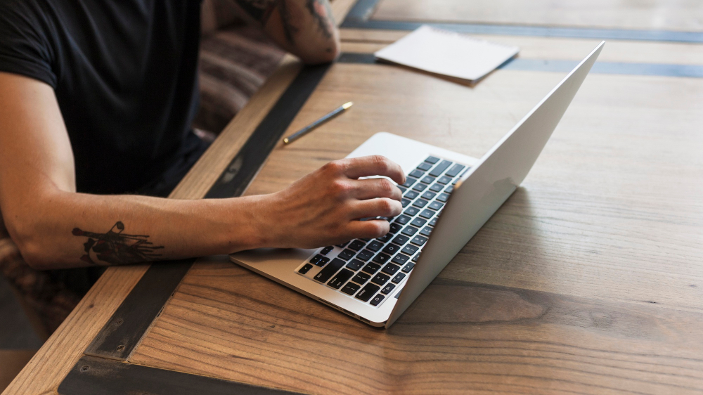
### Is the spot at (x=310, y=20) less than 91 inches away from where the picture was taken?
Yes.

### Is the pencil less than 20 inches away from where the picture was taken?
No.

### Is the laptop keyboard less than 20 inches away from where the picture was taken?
No.

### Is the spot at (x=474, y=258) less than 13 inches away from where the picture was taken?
No.

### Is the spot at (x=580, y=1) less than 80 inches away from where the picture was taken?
Yes.

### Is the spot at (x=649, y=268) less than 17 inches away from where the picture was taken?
No.

